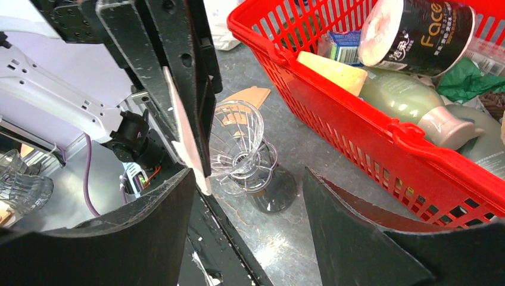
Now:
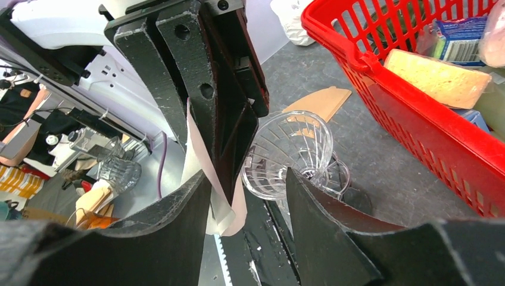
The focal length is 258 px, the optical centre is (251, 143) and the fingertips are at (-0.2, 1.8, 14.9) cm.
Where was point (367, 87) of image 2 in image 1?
[285, 82]
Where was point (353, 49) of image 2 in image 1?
[273, 47]
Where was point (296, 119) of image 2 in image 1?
[230, 108]
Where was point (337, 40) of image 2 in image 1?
[259, 39]
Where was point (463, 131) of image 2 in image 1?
[361, 107]
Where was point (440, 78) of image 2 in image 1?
[336, 72]
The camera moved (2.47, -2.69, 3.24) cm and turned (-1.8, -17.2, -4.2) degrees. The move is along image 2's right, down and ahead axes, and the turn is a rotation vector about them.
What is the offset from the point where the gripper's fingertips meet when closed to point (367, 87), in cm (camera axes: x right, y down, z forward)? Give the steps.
Same point in image 1: (285, 82)
Lens distortion: small
Corrected for the turn = (285, 82) rotated by (1.8, 17.2, 4.2) degrees = (376, 73)
Parallax in y = 73 - 87 = -14 px
Pixels from centre = 73 - 143 = -70 px
Depth = (focal length * move down - pixels from centre * move ahead) / parallax = (258 * (-2.69) - (-70) * 3.24) / (-14) = (-694.02 - (-226.8)) / (-14) = -467.22 / (-14) = 33.4 cm
Right of the camera ≈ 15.2 cm
Down from the camera ≈ -7.3 cm
Offset = (right, down, depth) - fingertips = (15.2, -7.3, 33.4) - (-0.2, 1.8, 14.9) = (15.4, -9.1, 18.5) cm
Between the fingers? no
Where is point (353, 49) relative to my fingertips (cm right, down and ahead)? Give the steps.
Same point in image 1: (273, 47)
Lens distortion: small
Corrected for the turn = (273, 47) rotated by (1.8, 17.2, 4.2) degrees = (365, 35)
Parallax in y = 35 - 49 = -14 px
Pixels from centre = 35 - 143 = -108 px
Depth = (focal length * move down - pixels from centre * move ahead) / parallax = (258 * (-2.69) - (-108) * 3.24) / (-14) = (-694.02 - (-349.92)) / (-14) = -344.1 / (-14) = 24.6 cm
Right of the camera = (x - centre x) * depth / focal length = (353 - 251) * 24.6 / 258 = 9.7 cm
Down from the camera = (y - centre y) * depth / focal length = (49 - 143) * 24.6 / 258 = -9.0 cm
Offset = (right, down, depth) - fingertips = (9.7, -9.0, 24.6) - (-0.2, 1.8, 14.9) = (9.9, -10.8, 9.7) cm
Between the fingers? no
